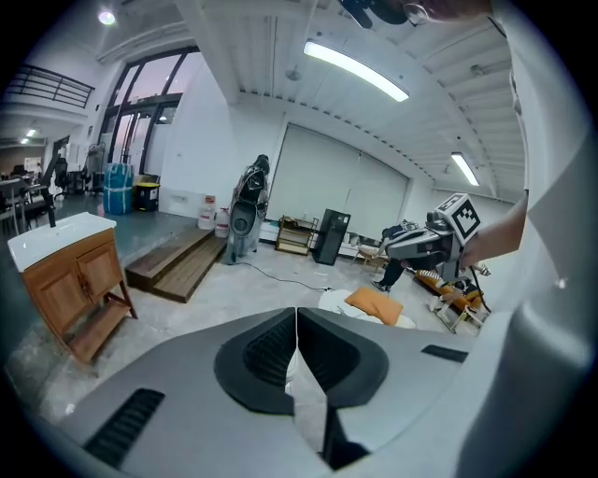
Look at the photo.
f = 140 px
Question: Next, the distance between point (x=206, y=203) and point (x=413, y=214). Answer in meters. Reply in plain English.
Answer: Just about 5.05 m.

Question: Does the camera see point (x=358, y=243) at a greater distance than point (x=171, y=249)?
Answer: yes

Question: In three-dimensional space, how far apart are point (x=294, y=119) and point (x=246, y=275) (meters)? Reply in plain English.
Answer: About 2.92 m.

Question: Identify whichever of point (x=228, y=319) and point (x=413, y=214) lies farther from the camera. Reply in plain English.
Answer: That would be point (x=413, y=214).

Question: What's the camera depth reading for point (x=246, y=275) (meters)? Reply in plain English.
Answer: Looks like 1.70 m.

